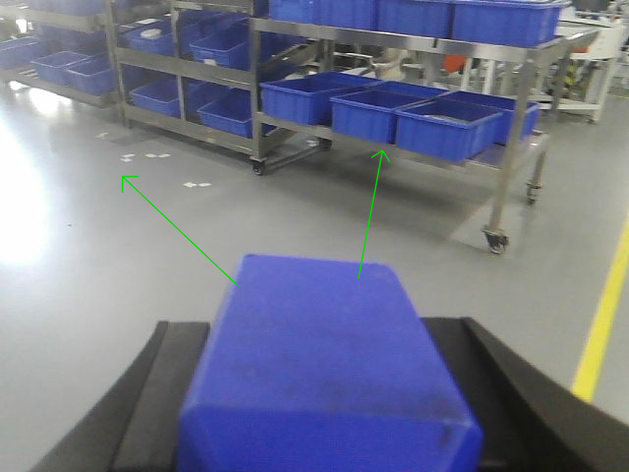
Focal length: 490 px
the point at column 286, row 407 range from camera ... 7 cm
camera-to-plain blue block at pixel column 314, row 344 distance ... 9 cm
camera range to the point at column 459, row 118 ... 239 cm
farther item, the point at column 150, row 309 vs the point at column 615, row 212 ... the point at column 615, row 212
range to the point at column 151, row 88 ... 339 cm
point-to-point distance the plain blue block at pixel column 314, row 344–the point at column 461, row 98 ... 260 cm
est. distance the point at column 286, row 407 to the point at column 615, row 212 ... 289 cm
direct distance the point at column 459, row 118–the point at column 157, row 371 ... 248 cm
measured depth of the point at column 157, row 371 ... 9 cm
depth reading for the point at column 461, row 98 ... 249 cm
